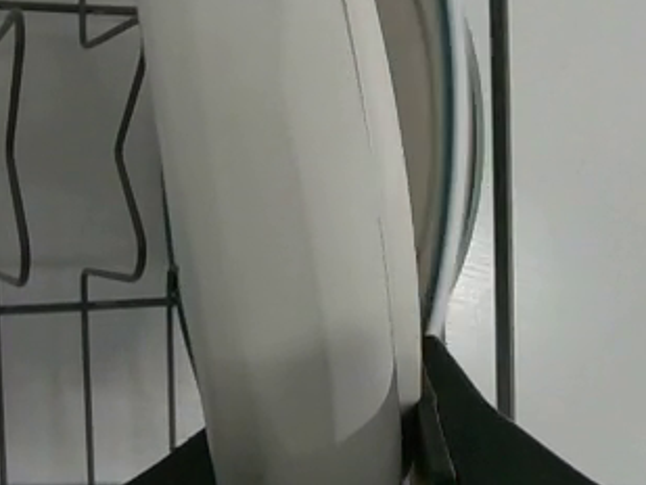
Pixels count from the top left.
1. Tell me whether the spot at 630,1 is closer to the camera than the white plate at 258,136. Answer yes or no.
no
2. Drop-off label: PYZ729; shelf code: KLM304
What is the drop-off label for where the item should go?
PYZ729
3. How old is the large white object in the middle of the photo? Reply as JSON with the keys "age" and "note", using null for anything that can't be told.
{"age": null, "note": "The photo does not show how old it is."}
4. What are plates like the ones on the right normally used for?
Serving food
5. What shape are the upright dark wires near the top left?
Bent, like a zigzag
